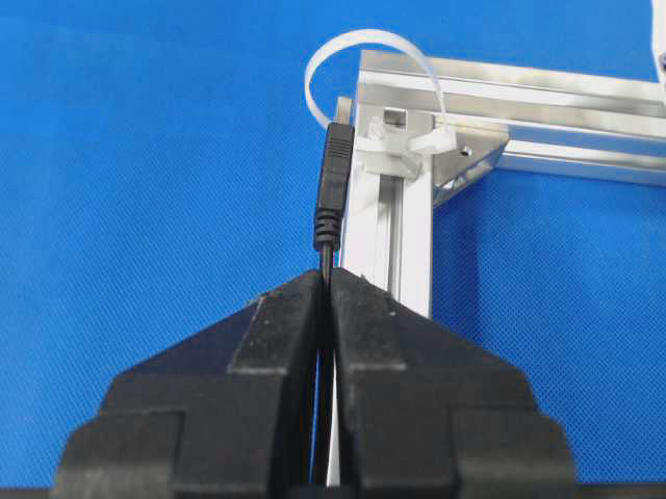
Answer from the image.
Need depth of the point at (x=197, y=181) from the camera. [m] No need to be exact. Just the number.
0.26
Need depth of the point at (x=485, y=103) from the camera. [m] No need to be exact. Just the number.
0.25
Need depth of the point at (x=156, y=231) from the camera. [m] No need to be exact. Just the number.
0.25
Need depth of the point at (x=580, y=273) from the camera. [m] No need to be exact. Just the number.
0.25
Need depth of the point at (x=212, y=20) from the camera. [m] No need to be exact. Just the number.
0.30
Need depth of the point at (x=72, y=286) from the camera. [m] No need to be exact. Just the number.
0.23
